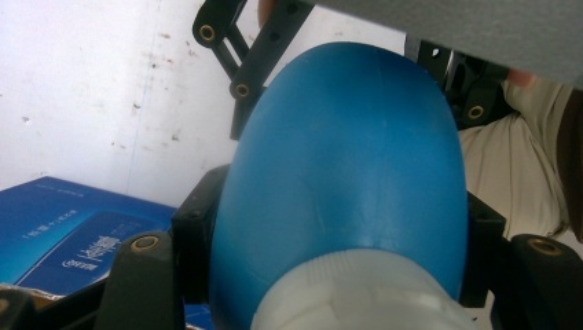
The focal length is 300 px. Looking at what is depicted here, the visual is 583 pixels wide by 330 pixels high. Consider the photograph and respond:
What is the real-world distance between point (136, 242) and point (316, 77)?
2.32 inches

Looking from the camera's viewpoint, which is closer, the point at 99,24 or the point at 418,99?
the point at 418,99

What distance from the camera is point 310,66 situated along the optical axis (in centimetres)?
7.7

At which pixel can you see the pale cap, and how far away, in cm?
(358,292), 4.9 cm

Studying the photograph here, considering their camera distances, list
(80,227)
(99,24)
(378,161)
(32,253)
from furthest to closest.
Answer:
1. (99,24)
2. (80,227)
3. (32,253)
4. (378,161)

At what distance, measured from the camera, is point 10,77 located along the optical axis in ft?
0.994

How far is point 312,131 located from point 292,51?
26.3cm

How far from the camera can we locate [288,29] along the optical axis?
8.7cm

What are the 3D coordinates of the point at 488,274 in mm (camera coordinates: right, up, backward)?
(50, -28, -76)

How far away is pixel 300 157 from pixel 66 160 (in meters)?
0.361

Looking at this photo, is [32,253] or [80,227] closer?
[32,253]

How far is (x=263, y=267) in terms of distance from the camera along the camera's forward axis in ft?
0.210

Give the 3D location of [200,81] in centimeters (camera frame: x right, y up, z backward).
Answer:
(-9.6, 8.7, -31.2)

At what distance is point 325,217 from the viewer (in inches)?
2.44

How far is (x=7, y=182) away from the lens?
329mm

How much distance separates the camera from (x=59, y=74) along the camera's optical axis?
0.997 feet

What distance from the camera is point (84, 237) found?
24.7cm

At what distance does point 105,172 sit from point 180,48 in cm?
16.1
